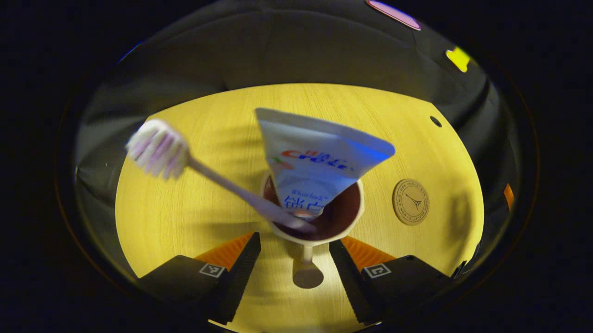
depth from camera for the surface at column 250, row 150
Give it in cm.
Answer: About 23.1 centimeters.
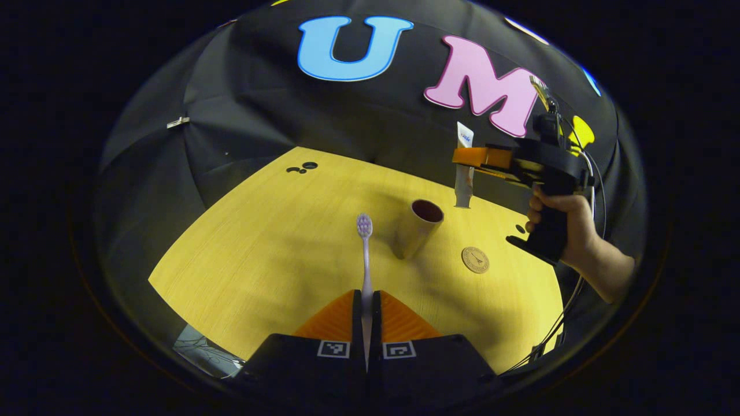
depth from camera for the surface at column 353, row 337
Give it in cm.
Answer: About 7.7 centimeters.
